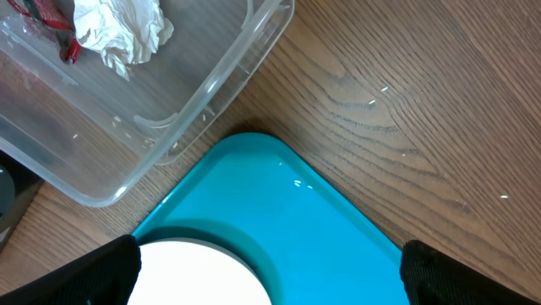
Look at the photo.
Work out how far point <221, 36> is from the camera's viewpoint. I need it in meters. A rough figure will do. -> That's 0.23 m.
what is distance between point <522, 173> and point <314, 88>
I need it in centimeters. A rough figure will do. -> About 22 cm apart.
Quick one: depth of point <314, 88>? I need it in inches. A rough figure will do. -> Somewhere near 10 in.
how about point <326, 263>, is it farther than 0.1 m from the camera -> Yep.
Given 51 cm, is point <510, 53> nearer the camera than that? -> Yep.
